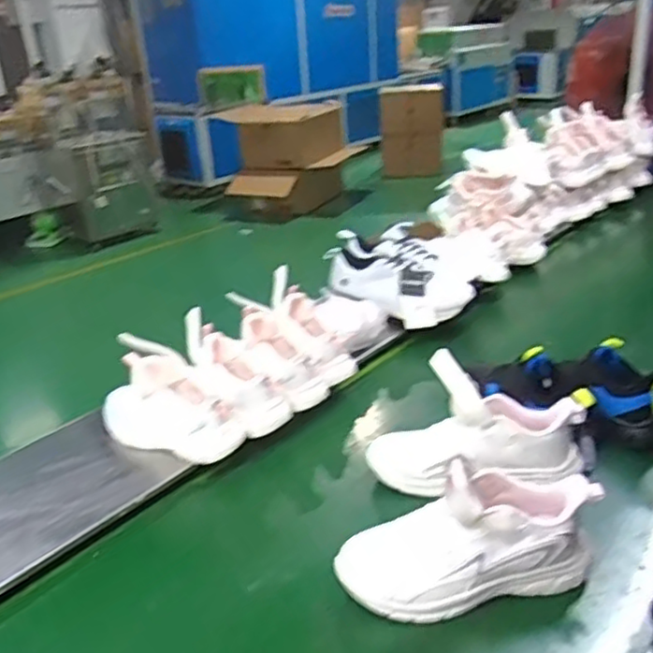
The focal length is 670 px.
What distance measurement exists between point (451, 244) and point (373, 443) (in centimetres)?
72.0

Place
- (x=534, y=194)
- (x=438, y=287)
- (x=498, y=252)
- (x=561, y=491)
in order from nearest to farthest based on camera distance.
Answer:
(x=561, y=491), (x=438, y=287), (x=498, y=252), (x=534, y=194)

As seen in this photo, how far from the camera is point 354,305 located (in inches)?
49.12

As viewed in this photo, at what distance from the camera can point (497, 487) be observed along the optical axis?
2.429ft

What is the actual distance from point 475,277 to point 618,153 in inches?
40.80

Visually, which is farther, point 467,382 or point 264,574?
point 467,382

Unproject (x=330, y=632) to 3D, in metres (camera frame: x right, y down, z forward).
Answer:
(0.004, 0.318, 0.695)

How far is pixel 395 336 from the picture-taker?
1.291 metres

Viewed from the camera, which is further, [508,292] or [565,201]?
[565,201]

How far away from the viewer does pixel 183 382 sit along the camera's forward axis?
0.949 m

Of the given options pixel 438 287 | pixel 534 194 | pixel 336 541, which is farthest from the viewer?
pixel 534 194

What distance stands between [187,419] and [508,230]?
0.970m

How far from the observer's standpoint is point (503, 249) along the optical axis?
1532mm

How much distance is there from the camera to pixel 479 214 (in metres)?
1.642

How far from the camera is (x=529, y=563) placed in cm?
69.5

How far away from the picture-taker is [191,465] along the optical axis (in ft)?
3.033

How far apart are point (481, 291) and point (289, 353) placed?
0.584 meters

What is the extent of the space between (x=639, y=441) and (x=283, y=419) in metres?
0.509

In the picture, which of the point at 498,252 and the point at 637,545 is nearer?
the point at 637,545

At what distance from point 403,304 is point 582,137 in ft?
3.655

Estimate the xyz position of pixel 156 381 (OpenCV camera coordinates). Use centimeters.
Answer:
(-24.4, 7.8, 95.6)

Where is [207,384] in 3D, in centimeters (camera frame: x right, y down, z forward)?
(-16.9, 8.3, 94.5)

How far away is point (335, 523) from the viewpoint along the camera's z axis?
81.6cm
